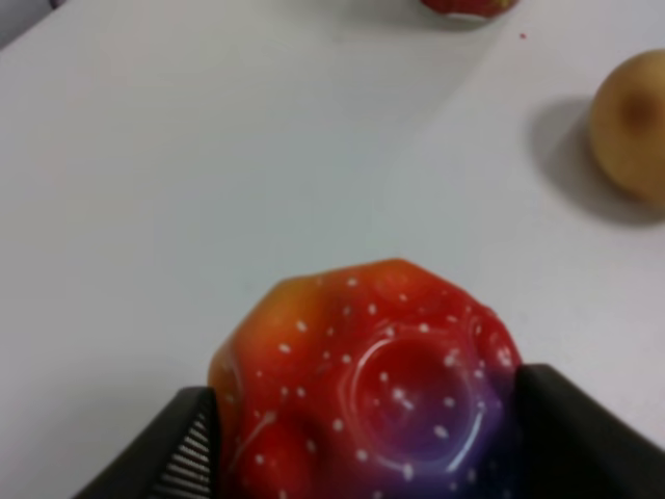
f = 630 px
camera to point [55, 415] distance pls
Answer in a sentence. The distance between the camera and point [55, 415] comes out to 21.2 centimeters.
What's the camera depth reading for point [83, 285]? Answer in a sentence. Point [83, 285] has a depth from the camera of 23.2 centimeters.
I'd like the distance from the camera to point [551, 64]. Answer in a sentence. Seen from the camera, point [551, 64] lies at a depth of 27.9 centimeters.
